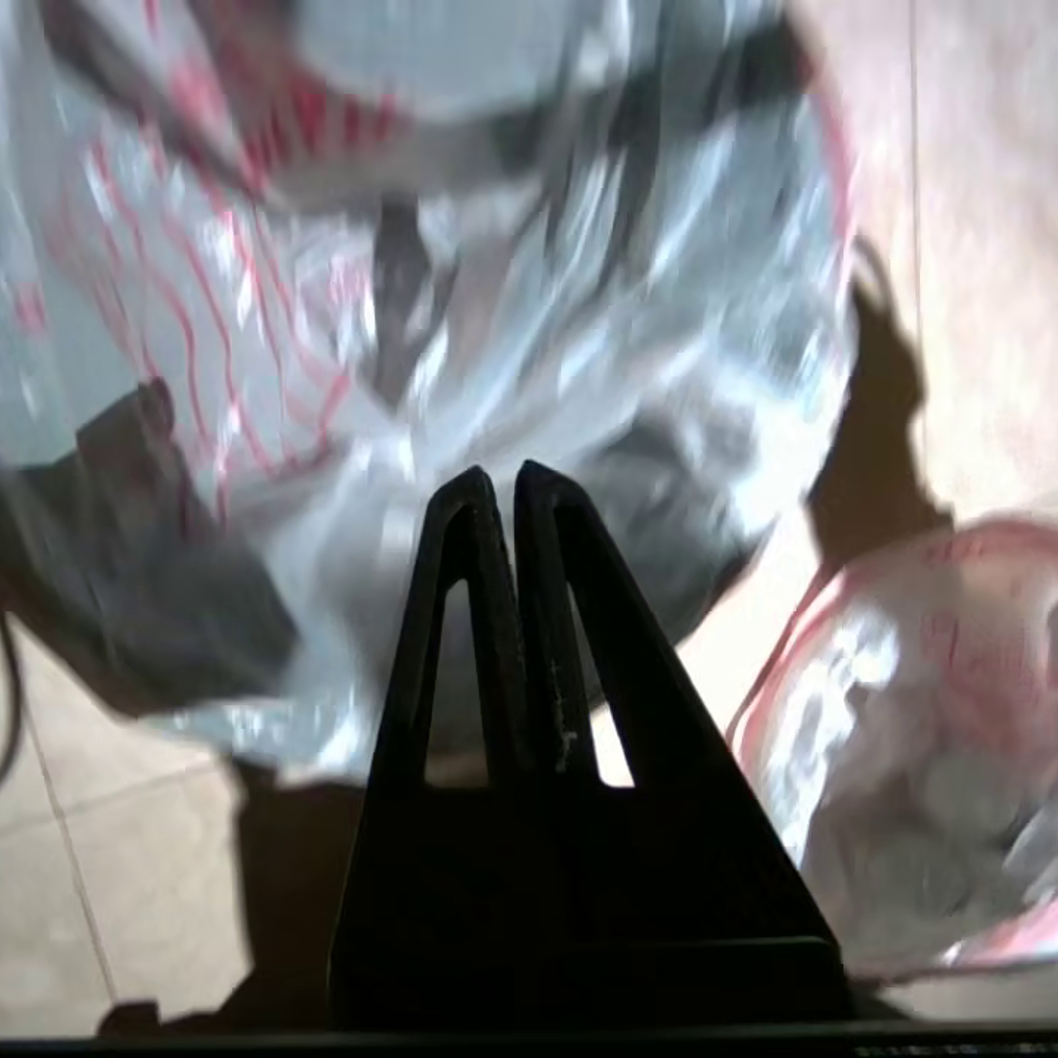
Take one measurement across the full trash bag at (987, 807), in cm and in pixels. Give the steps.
Physical size: about 26.2 cm
Opposite edges: (921, 533), (1026, 965)
Apparent size = sqrt((1026 - 921)^2 + (965 - 533)^2) = 445 px
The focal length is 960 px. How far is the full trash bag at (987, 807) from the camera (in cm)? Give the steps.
Distance from the camera = focal length * physical size / apparent size = 960 * 26.2 / 445 = 56.5 cm
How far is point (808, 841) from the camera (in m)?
0.600
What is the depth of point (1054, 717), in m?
0.553
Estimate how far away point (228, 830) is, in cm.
53.3
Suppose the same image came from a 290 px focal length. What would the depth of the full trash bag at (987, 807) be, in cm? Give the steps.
Distance from the camera = focal length * physical size / apparent size = 290 * 26.2 / 445 = 17.1 cm
